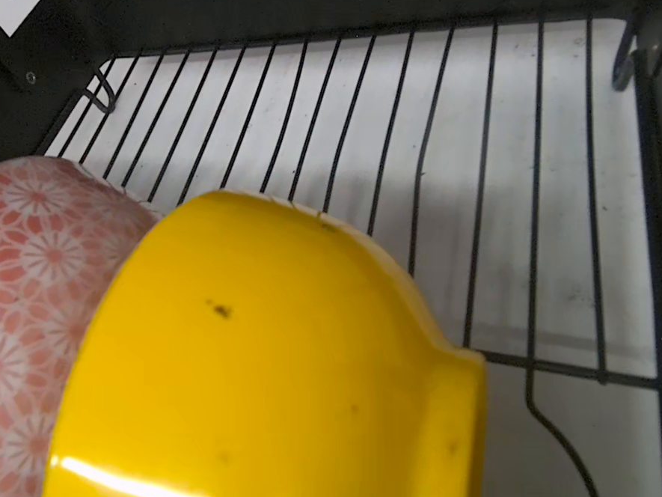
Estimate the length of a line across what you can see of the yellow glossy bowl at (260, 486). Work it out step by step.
Real span ≈ 6.4 cm
Edges: (54, 434), (476, 492)
Apparent span = √((476 − 54)² + (492 − 434)²) = 426 px
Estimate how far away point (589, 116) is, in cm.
19.5
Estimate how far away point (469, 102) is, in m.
0.219
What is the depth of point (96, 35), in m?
0.301
